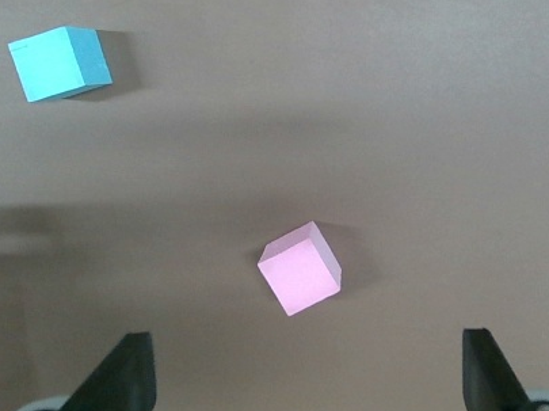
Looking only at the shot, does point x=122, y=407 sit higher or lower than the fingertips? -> lower
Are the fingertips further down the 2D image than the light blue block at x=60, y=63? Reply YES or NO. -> YES
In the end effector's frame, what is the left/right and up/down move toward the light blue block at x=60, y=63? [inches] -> left 10.1 in and up 3.9 in
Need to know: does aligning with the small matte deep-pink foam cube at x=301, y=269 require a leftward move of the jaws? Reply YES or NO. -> YES
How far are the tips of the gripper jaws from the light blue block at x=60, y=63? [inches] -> ~17.4 in
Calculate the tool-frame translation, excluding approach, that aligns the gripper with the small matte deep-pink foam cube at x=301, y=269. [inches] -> left 1.1 in and down 3.9 in
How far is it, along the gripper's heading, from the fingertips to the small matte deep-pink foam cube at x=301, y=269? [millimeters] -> ~334 mm
